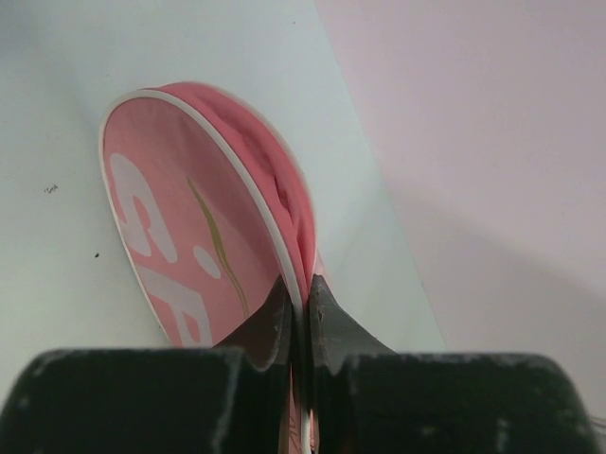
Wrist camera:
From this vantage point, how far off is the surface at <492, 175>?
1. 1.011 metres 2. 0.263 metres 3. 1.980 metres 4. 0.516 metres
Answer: 4
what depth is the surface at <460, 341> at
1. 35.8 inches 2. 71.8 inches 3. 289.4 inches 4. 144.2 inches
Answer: 1
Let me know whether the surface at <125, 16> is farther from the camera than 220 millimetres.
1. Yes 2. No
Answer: 1
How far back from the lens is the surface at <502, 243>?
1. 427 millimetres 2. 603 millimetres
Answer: 2
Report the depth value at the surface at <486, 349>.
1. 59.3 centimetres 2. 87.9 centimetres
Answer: 2
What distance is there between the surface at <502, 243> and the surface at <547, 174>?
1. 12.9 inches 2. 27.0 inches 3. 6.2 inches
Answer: 3
